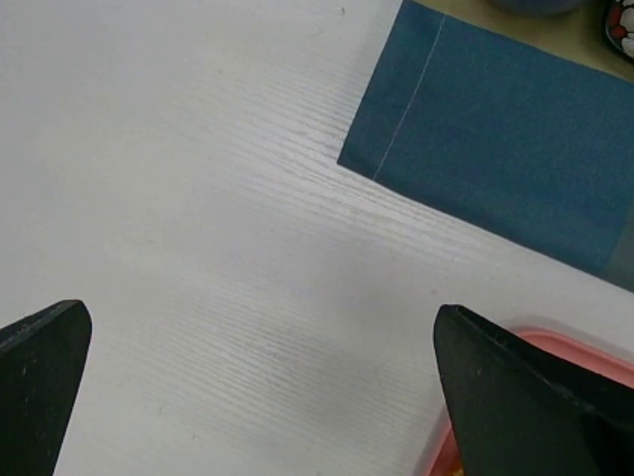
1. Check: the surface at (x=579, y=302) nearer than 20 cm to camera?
no
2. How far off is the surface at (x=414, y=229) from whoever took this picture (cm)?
about 31.7 cm
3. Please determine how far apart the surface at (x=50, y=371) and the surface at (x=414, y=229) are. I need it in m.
about 0.225 m
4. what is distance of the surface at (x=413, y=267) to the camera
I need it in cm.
about 31.7 cm
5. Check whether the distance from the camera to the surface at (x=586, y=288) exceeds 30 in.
no
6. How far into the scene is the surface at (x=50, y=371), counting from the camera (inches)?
about 4.8 in
